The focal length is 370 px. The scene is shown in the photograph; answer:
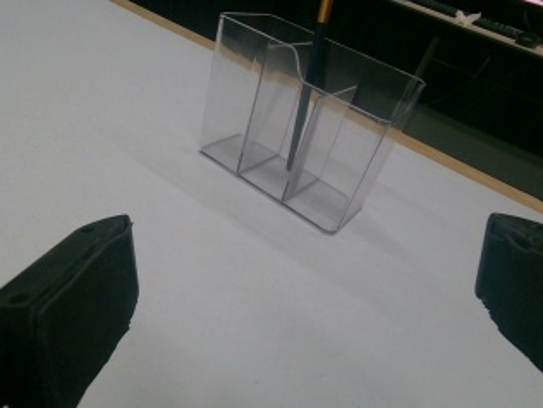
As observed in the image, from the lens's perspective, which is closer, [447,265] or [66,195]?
[66,195]

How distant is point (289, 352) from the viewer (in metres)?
0.176

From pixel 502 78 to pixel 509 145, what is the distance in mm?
275

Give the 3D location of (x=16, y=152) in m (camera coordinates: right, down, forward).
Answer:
(-0.162, -0.033, 0.236)

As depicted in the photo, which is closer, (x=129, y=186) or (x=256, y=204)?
(x=129, y=186)

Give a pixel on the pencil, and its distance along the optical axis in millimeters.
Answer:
(305, 93), 222 millimeters

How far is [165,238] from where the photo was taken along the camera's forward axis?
0.212 meters

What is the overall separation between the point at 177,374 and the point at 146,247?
7.4cm

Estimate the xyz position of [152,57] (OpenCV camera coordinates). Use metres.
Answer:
(-0.138, -0.169, 0.432)

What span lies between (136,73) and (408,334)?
1.141 feet

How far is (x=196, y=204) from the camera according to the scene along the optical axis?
0.244 meters

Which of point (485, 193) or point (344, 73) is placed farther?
point (485, 193)

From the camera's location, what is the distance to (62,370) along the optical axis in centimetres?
6.1

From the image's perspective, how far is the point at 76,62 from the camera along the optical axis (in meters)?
0.365

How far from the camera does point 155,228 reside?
216mm

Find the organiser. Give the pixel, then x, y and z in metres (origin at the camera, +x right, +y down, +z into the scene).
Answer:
(305, 119), at (0.021, -0.052, 0.229)

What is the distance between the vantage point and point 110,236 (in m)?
0.076

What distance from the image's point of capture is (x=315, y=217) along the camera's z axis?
254mm
